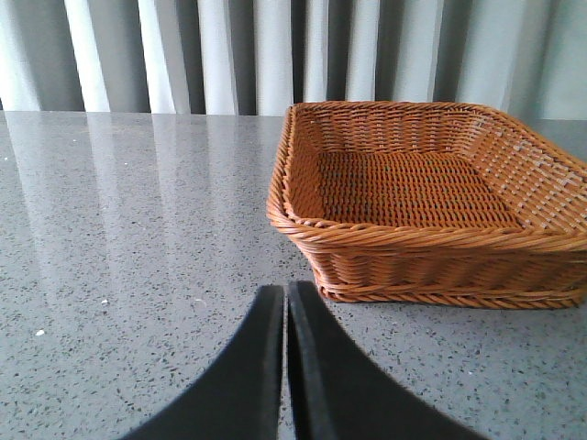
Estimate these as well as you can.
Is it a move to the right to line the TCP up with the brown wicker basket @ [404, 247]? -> Yes
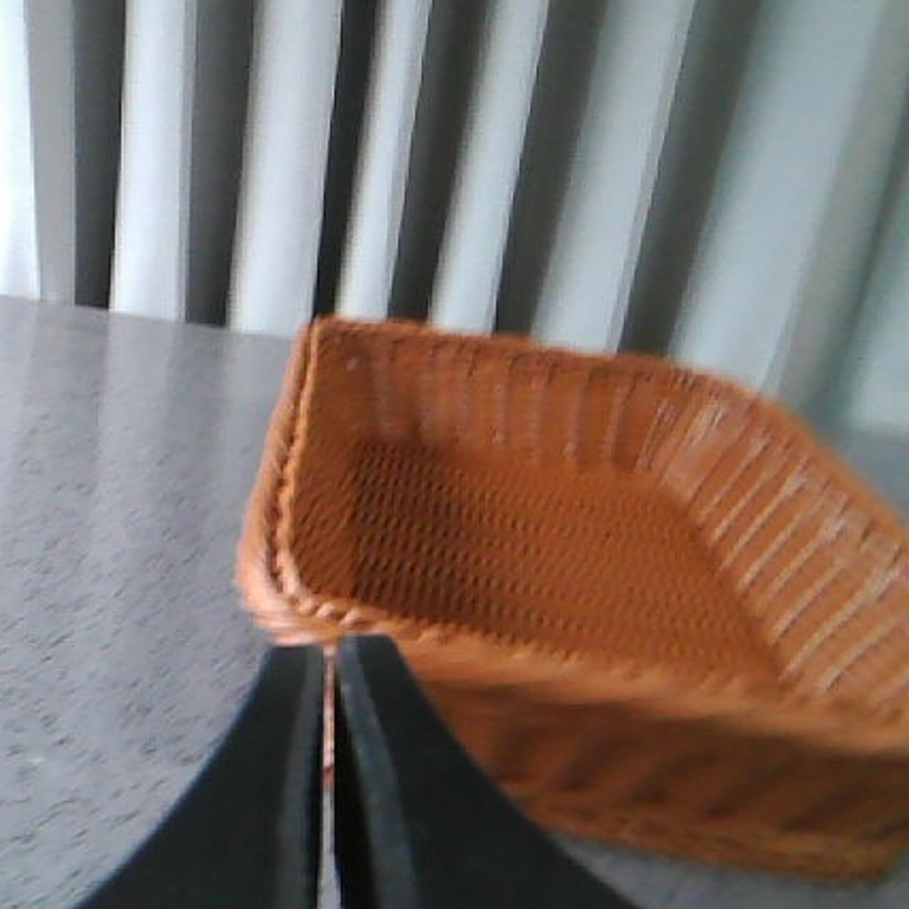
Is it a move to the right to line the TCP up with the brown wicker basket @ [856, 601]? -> Yes
